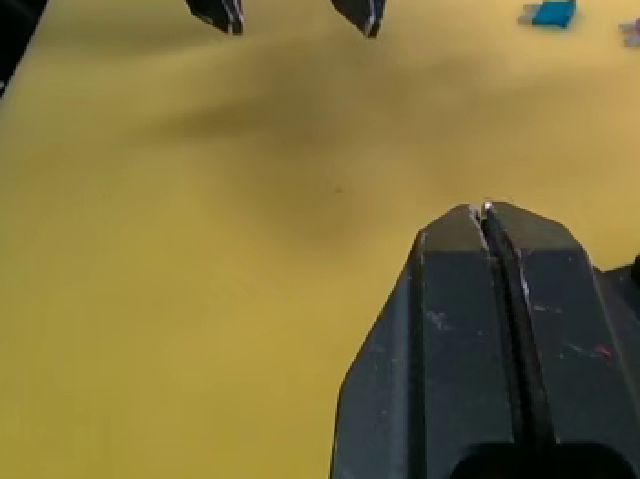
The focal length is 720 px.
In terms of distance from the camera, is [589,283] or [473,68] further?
[473,68]

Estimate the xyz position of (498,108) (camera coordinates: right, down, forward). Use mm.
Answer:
(52, -39, 206)

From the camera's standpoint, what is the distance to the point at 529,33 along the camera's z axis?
236 mm

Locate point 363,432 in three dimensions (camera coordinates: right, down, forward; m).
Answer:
(0.004, 0.016, 0.063)

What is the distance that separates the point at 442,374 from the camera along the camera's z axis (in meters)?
0.063

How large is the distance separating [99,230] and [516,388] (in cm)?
15.2

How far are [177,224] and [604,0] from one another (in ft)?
0.562

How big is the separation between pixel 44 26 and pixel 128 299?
0.170 metres

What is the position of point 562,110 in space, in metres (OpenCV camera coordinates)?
(0.070, -0.037, 0.200)

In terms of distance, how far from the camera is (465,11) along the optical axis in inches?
9.98

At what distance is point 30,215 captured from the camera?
0.204 meters

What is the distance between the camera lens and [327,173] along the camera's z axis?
195mm

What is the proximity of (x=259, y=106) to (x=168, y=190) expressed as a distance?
0.141 ft

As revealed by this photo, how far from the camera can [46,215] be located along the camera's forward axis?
0.202m

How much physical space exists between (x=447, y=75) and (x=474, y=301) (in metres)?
0.166

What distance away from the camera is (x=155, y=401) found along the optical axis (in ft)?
0.495

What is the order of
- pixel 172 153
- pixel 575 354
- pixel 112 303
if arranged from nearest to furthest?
pixel 575 354, pixel 112 303, pixel 172 153

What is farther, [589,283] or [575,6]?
[575,6]

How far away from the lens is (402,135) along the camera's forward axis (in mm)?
203

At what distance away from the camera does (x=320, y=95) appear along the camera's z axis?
0.739 ft

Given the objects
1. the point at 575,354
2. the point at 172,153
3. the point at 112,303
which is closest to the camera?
the point at 575,354

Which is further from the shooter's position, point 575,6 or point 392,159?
point 575,6

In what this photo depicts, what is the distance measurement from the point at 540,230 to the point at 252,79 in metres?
0.169
